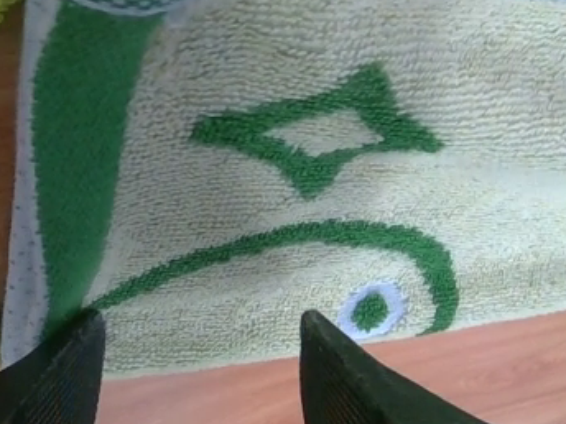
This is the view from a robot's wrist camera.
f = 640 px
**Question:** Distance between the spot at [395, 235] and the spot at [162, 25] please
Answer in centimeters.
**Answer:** ~8.7 cm

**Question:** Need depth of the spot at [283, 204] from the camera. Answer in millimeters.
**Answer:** ~137 mm

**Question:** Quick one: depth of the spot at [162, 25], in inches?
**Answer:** ~3.8 in

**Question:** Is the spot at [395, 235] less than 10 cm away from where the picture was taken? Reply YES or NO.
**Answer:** NO

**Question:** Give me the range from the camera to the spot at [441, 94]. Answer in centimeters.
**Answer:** ~13.0 cm

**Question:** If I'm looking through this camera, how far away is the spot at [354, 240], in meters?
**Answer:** ~0.157 m

